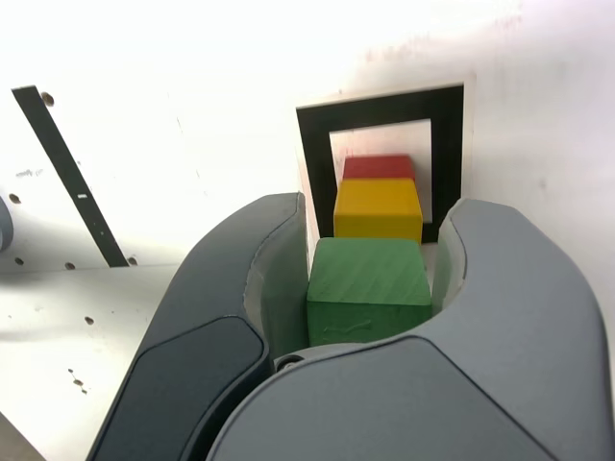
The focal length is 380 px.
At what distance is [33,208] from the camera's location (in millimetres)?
303

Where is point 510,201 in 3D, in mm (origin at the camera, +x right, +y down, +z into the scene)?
(133, -19, 240)

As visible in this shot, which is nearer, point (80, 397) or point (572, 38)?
point (572, 38)

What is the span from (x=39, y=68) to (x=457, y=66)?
259 mm

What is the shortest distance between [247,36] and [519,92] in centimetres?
15.7

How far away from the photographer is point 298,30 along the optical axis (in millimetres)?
208

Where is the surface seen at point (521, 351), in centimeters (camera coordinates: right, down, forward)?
(3.4, 1.9, 5.8)

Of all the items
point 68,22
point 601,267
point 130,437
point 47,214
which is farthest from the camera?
point 47,214

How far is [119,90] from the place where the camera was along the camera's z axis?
0.790ft

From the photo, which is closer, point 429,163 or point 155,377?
point 155,377

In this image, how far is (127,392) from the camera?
0.064 metres

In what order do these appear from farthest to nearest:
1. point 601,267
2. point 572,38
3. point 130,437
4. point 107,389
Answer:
point 107,389 > point 601,267 > point 572,38 > point 130,437

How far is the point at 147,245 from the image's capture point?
30.5cm

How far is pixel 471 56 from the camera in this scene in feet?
0.662

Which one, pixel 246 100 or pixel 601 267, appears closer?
pixel 246 100

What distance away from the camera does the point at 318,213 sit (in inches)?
10.49

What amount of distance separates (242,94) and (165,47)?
52 mm

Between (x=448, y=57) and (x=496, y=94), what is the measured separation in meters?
0.035

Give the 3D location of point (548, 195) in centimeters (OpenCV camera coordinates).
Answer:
(15.4, -2.3, 23.5)

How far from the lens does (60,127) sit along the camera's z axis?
0.856ft

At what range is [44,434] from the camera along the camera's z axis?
0.510 metres

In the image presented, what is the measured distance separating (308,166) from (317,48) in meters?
0.072

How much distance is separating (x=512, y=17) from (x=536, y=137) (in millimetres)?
68
